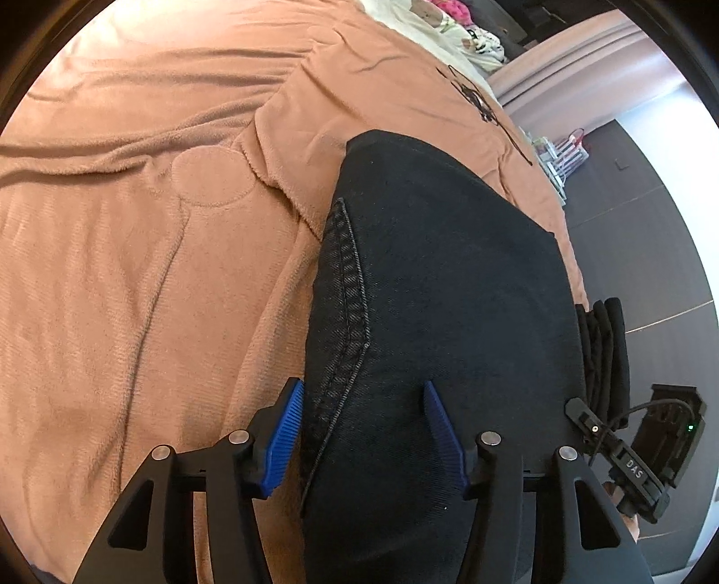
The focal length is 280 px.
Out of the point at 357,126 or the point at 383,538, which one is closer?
the point at 383,538

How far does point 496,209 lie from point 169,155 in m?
0.223

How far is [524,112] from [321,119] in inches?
63.18

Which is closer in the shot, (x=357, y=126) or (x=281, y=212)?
(x=281, y=212)

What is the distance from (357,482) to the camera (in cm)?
8.9

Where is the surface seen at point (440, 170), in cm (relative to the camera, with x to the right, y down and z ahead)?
(5.5, -9.8, 16.6)

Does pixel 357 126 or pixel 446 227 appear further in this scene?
pixel 357 126

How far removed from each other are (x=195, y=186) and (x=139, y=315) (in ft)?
0.247

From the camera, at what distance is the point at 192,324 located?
103 mm

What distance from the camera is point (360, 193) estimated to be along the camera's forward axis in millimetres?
134

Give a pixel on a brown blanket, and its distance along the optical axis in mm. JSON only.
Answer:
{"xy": [134, 251], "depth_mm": 93}

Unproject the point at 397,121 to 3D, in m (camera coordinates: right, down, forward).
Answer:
(0.043, -0.214, 0.253)

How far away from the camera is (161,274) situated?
100 mm

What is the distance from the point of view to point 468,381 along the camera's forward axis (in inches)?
4.89

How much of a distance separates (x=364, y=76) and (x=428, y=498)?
40.7cm

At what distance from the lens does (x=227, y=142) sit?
0.135 metres

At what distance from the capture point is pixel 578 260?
1167mm

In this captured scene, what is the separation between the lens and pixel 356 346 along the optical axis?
0.342 feet
